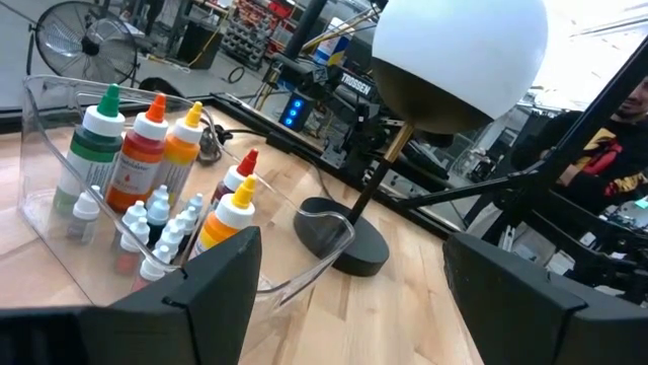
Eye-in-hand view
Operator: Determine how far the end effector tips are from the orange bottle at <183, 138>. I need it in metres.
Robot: Something like 0.303 metres.
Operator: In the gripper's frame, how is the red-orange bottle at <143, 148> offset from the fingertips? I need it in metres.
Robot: Move the gripper 0.194 metres left, 0.021 metres down and 0.220 metres forward.
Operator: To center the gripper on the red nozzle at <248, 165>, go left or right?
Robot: Left, as far as I can tell.
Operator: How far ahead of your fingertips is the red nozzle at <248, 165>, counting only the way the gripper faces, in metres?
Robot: Approx. 0.206 metres.
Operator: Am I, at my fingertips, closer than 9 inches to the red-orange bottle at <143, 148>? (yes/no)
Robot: no
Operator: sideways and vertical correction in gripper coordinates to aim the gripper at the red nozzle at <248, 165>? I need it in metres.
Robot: The sideways and vertical offset from the gripper's axis to the red nozzle at <248, 165> is 0.086 metres left and 0.034 metres down.
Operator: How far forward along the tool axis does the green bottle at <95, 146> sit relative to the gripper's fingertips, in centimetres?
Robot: Close to 18.7 centimetres.
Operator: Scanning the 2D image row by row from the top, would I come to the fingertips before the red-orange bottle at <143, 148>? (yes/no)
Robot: No.
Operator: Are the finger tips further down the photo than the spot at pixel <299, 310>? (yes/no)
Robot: No.
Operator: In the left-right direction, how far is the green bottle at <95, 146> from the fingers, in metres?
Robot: I'd say 0.217 metres left.
